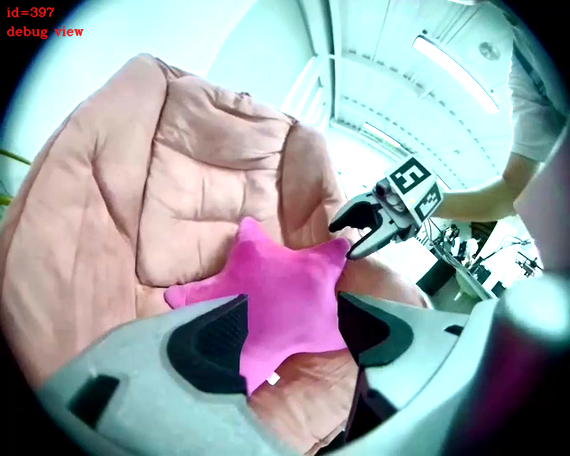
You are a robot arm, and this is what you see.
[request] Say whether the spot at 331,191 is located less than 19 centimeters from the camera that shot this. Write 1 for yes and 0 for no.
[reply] 0
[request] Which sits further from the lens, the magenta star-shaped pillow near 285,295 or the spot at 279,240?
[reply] spot at 279,240
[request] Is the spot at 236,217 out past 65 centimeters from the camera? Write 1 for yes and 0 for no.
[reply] 0
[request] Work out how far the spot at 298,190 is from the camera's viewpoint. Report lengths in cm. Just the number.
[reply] 38.0
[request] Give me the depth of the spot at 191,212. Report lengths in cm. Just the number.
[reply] 25.5
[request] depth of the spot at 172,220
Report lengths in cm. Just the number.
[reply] 22.0
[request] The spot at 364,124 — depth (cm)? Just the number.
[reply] 286.2
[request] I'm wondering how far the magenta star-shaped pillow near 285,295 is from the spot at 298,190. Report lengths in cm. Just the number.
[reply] 28.6
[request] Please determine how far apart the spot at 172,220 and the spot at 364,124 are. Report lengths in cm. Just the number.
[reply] 453.8
